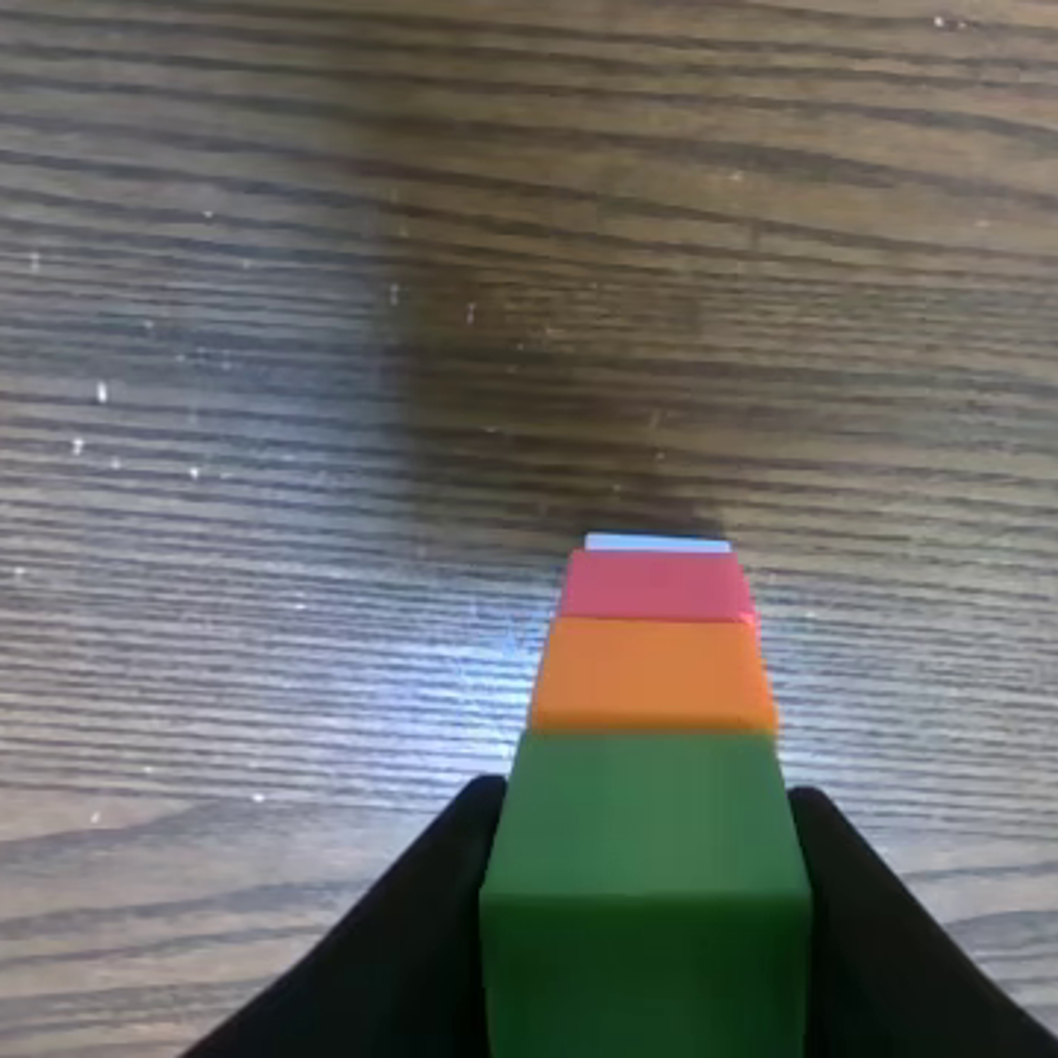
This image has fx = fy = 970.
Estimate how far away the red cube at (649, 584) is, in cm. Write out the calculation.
Actual size: about 2.5 cm
Edges: (566, 581), (748, 589)
Size in pixels = sqrt((748 - 566)^2 + (589 - 581)^2) = 182 px
Distance = focal length * actual size / size in pixels = 970 * 2.5 / 182 = 13.3 cm
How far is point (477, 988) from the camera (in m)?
0.065
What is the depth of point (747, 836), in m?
0.080
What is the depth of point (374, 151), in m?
0.155
